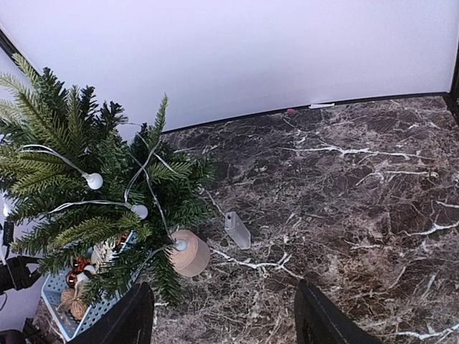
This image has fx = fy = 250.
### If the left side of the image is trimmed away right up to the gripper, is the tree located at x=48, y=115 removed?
yes

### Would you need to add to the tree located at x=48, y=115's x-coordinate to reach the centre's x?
yes

